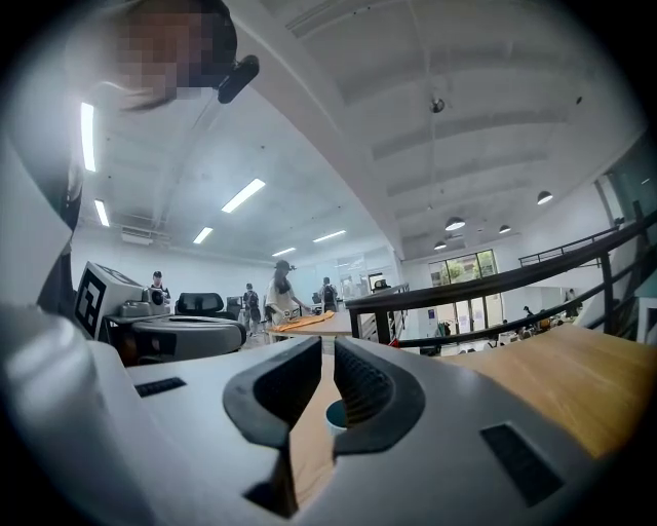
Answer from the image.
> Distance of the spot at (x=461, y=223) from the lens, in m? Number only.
3.02
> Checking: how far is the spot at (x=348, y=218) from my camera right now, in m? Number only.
5.60
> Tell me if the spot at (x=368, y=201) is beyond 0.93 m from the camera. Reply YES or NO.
YES
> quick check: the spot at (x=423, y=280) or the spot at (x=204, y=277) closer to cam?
spot at (x=204, y=277)
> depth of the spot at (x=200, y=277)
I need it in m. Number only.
4.68
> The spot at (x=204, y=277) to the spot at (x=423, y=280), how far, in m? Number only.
9.19
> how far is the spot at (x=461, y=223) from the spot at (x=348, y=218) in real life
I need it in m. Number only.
3.63
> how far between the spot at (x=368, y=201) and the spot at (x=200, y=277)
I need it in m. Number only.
5.93
